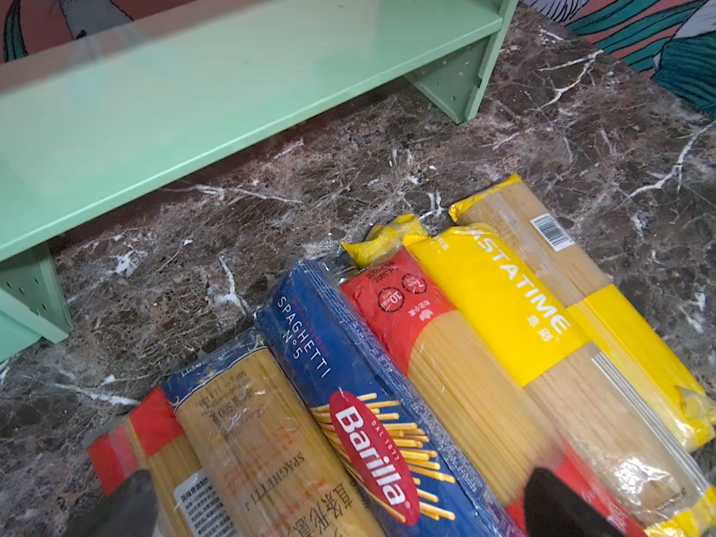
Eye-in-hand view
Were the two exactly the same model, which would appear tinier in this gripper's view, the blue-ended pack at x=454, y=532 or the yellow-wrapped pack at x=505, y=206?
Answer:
The yellow-wrapped pack
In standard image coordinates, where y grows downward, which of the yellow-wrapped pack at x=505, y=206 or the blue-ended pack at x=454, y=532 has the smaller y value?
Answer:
The yellow-wrapped pack
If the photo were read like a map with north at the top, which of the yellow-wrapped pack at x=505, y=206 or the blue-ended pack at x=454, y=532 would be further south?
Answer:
The blue-ended pack
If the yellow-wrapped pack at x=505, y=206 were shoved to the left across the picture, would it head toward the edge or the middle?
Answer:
The middle
